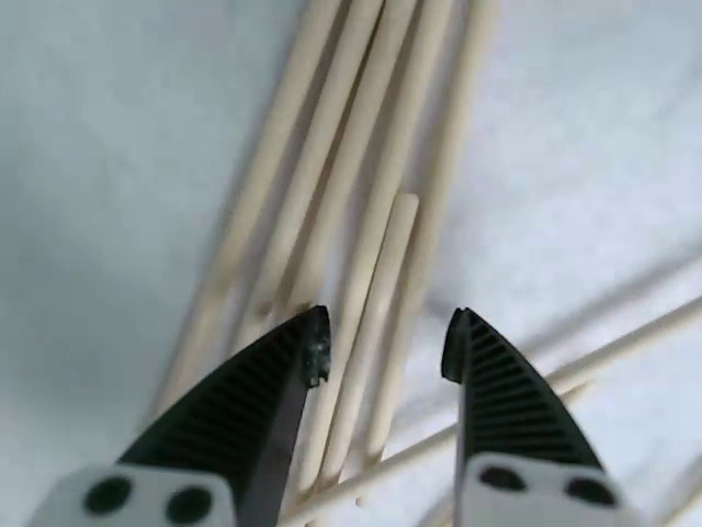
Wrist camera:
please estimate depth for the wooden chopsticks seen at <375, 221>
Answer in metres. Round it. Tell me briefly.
0.13 meters, roughly.
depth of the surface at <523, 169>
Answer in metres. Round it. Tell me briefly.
Somewhere near 0.12 meters.
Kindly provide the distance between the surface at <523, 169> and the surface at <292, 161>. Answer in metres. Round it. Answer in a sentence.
It comes to 0.06 meters.
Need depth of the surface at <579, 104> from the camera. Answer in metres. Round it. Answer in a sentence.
It's about 0.12 meters away.
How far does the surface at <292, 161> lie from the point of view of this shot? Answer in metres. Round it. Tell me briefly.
0.12 meters, roughly.
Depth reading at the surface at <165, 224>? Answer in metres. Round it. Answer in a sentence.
The surface at <165, 224> sits about 0.13 meters away.
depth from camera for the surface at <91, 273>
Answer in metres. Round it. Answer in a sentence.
Its depth is about 0.13 meters.
